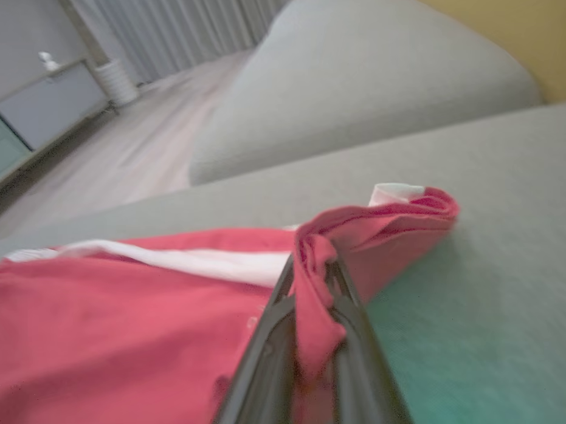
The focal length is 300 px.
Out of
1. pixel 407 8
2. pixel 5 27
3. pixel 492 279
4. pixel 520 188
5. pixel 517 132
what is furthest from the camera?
pixel 5 27

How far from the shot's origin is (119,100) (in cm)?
296.3

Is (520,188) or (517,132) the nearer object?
(520,188)

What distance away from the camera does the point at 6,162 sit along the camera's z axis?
6.216ft

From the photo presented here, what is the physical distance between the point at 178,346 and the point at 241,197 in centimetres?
16.5

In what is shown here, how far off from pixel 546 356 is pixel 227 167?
44.6 centimetres

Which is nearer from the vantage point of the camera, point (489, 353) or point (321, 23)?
point (489, 353)

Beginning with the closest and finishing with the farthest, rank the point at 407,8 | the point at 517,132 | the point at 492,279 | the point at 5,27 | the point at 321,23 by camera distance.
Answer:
the point at 492,279, the point at 517,132, the point at 407,8, the point at 321,23, the point at 5,27

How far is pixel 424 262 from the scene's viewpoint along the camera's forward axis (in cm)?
15.4

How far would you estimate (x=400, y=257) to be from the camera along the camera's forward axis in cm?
14.3

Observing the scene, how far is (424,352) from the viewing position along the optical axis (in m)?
0.120

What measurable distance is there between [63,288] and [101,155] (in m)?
2.138

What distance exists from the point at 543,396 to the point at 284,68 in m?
0.642

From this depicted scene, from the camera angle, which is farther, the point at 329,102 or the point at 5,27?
the point at 5,27

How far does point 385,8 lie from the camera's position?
31.35 inches

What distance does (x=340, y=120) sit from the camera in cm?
42.9

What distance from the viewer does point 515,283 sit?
0.128m

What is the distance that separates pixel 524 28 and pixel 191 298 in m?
0.587

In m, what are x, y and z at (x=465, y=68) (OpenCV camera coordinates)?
(0.254, -0.200, 0.405)

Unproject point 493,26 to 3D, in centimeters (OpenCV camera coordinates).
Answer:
(37.9, -33.8, 52.1)

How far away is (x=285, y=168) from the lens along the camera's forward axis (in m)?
0.300

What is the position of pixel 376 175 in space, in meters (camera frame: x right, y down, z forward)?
(0.075, -0.029, 0.236)

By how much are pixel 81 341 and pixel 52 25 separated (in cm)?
355.0
